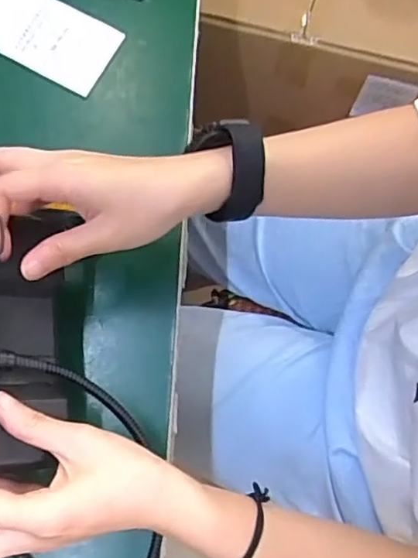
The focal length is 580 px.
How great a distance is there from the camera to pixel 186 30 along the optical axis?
1.708 ft

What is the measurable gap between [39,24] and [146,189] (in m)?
0.25

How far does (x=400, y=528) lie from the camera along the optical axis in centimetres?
51.7

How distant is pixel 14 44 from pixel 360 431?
45.1 centimetres

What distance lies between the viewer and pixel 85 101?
49.6cm

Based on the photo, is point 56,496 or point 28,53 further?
point 28,53

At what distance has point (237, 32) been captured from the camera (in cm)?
73.8

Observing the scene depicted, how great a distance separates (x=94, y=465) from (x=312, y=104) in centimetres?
60.8

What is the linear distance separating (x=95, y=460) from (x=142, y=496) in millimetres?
33

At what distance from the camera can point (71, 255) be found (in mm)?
359

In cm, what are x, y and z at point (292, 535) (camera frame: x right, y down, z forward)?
(5.8, 17.7, 39.4)

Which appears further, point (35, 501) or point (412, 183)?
point (412, 183)

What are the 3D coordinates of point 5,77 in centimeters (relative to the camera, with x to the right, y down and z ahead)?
(-17.1, -16.7, 49.0)

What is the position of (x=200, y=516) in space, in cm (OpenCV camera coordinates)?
(-0.5, 13.9, 32.8)

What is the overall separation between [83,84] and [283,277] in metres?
0.29

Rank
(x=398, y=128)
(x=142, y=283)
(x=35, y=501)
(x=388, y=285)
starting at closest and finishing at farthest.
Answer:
(x=35, y=501), (x=398, y=128), (x=142, y=283), (x=388, y=285)

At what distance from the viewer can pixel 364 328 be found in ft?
1.88

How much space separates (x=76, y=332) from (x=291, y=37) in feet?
1.57

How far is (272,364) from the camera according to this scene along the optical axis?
1.978 feet

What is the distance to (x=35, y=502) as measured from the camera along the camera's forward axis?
289 millimetres

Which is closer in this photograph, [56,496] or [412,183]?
[56,496]

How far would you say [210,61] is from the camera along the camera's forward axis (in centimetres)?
74.8

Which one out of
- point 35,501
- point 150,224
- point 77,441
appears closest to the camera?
point 35,501
